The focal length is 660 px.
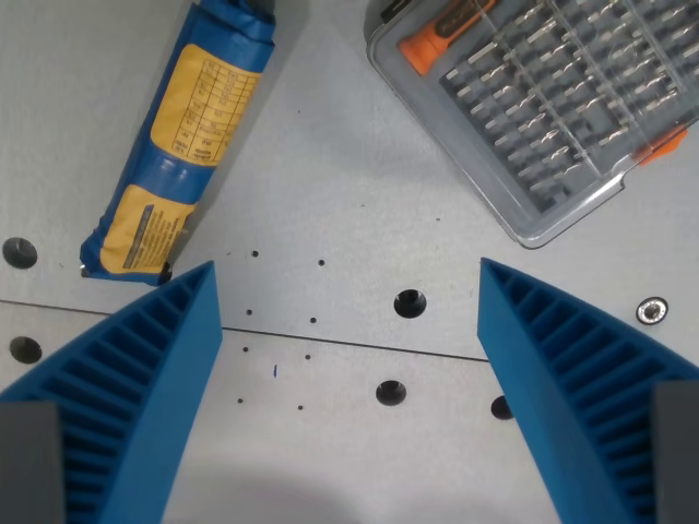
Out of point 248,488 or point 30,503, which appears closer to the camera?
point 30,503

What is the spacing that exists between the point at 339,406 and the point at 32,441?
12.75 inches

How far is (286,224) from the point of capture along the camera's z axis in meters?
0.352

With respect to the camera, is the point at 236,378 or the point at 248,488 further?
the point at 248,488

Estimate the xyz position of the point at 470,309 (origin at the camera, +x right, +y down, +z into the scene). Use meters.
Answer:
(0.066, 0.023, 0.375)

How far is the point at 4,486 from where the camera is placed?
8.5 cm

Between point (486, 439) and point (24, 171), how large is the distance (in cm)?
30.5

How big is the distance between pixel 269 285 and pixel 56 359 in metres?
0.263

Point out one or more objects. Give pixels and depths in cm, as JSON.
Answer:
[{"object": "grey metal table", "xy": [350, 186], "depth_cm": 34.2}]

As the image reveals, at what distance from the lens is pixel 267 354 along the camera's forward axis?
38.8 cm

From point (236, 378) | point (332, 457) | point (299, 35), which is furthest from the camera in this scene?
point (332, 457)

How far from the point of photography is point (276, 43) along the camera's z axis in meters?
0.311

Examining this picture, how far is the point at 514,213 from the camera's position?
333mm

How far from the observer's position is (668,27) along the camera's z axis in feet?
0.965

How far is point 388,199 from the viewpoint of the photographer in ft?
1.134

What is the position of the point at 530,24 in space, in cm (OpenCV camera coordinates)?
(7.8, -10.7, 29.2)

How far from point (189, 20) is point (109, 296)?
161 mm

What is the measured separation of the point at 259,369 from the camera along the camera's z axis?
39.3 centimetres
